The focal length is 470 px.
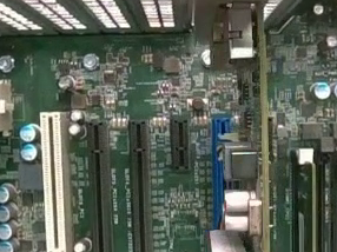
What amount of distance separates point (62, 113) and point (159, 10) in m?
0.073

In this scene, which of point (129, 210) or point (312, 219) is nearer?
point (312, 219)

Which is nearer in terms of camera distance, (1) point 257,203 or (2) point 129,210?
(1) point 257,203

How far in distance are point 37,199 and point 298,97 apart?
0.468 feet

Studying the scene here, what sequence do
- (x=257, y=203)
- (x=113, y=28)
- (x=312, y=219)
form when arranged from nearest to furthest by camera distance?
(x=257, y=203) → (x=312, y=219) → (x=113, y=28)

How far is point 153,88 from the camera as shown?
23.6 cm

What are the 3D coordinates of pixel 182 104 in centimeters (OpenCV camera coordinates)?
(0.7, -1.1, 23.6)

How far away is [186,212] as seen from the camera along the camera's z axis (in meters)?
0.235

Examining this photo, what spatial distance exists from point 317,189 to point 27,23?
157 millimetres

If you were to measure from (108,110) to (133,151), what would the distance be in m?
0.025

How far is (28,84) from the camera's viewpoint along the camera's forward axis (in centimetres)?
23.9

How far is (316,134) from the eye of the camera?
0.746 ft

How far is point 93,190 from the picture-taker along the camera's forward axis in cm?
23.6

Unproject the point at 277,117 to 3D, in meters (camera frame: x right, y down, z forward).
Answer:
(0.055, -0.004, 0.233)

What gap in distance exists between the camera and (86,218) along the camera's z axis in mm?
238

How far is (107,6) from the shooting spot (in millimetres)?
182

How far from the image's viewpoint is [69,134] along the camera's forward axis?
0.778 feet

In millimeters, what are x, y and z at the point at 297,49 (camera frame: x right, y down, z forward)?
(65, -39, 232)

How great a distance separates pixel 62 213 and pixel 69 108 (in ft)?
0.172

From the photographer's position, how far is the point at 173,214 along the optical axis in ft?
0.773

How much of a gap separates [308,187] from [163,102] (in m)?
0.082

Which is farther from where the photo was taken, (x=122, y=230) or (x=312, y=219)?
(x=122, y=230)

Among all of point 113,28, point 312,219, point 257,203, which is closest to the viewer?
point 257,203
